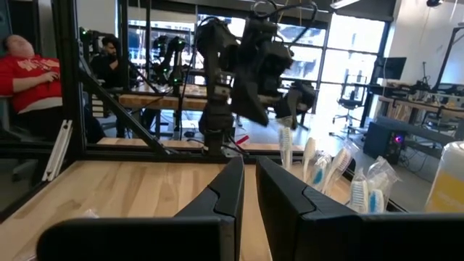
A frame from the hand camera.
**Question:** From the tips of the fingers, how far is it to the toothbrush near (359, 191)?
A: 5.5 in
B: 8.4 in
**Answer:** B

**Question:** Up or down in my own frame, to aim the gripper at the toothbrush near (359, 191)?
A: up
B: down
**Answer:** B

